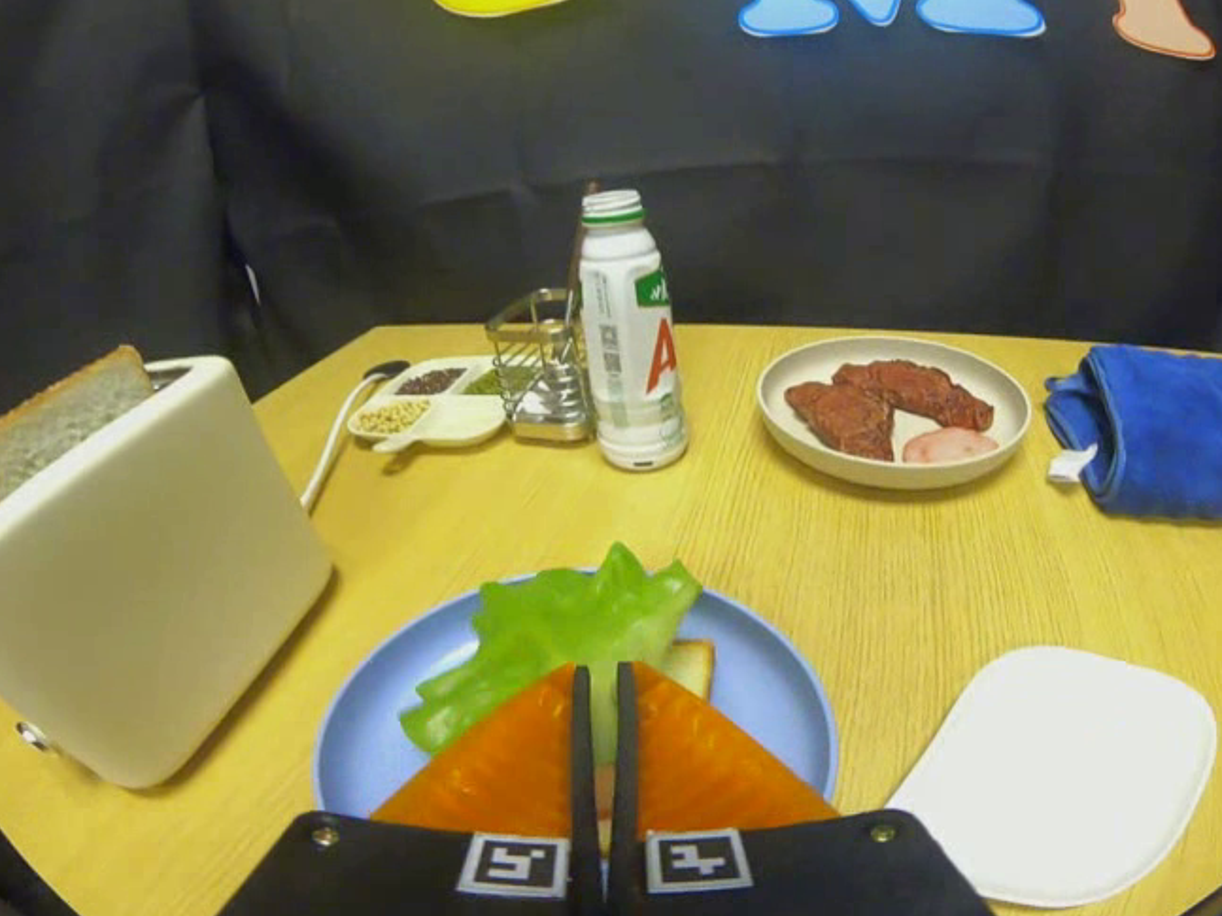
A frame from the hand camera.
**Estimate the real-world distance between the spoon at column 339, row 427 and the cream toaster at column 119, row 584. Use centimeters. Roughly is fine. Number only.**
32

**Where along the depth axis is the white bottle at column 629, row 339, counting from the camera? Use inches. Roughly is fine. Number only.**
15

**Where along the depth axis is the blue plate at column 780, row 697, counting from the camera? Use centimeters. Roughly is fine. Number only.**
22

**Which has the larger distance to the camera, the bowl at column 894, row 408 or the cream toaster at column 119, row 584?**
bowl

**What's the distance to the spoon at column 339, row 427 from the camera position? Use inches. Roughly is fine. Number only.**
20

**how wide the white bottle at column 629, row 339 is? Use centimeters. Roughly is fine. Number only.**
6

